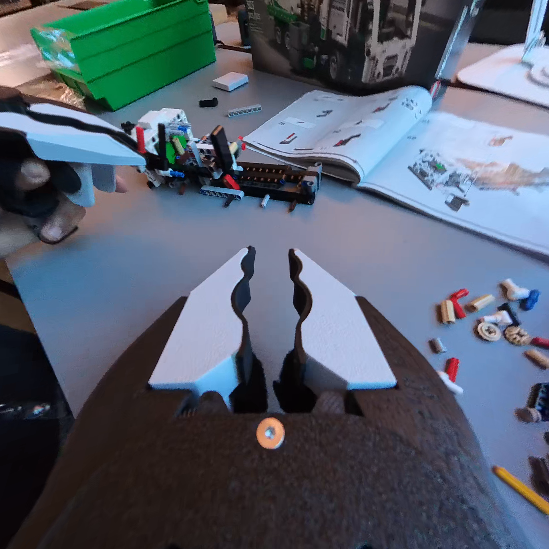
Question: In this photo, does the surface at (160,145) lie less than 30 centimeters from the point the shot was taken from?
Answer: yep

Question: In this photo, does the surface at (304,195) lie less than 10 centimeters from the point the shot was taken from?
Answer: nope

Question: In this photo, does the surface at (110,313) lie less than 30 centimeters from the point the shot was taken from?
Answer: yep

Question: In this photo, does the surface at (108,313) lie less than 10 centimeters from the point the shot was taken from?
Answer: nope

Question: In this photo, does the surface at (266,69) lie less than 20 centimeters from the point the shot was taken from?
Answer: nope

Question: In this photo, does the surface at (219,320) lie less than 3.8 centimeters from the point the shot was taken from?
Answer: nope

